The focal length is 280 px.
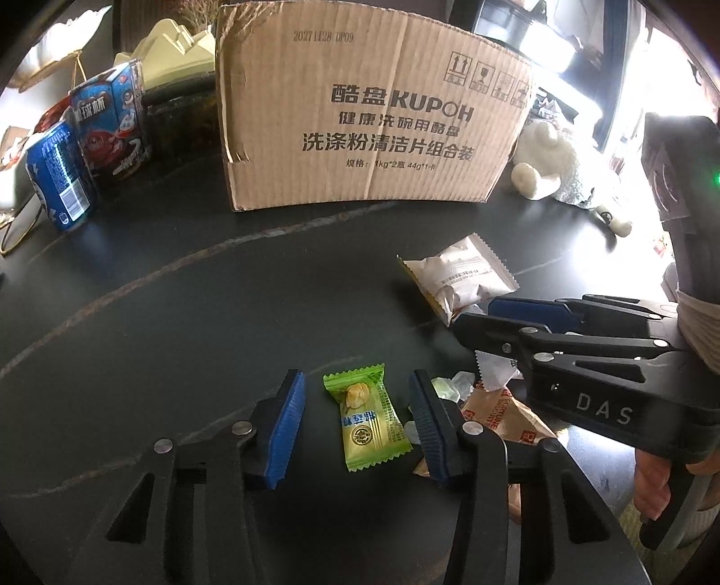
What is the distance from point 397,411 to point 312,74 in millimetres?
188

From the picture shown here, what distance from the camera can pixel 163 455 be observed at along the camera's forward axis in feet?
0.19

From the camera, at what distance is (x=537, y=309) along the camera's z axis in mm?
132

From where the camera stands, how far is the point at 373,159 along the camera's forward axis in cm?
17.5

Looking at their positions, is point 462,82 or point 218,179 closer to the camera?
point 462,82

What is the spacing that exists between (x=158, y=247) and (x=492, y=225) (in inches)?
11.23

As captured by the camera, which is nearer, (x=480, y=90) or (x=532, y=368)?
(x=532, y=368)

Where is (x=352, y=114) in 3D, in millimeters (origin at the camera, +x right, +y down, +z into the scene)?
(-3, -118, 142)

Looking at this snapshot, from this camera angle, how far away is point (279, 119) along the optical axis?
132 millimetres

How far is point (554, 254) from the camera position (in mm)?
230

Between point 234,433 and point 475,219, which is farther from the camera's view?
point 475,219

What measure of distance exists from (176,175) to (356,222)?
19.6cm

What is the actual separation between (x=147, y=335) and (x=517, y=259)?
283 millimetres

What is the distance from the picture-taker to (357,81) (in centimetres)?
12.2

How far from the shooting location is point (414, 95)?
136 mm

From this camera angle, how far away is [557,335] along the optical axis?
0.09 m

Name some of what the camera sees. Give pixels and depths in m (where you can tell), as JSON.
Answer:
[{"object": "silver-white packet", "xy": [459, 280], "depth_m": 0.147}, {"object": "green candy packet", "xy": [367, 416], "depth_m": 0.117}, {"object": "blue carton", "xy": [113, 127]}, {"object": "blue can", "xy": [57, 180]}, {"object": "cardboard box", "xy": [369, 121], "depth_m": 0.148}, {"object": "dark bench", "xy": [157, 315], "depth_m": 0.137}]

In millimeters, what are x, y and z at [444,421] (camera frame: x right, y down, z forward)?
(28, 37, 81)
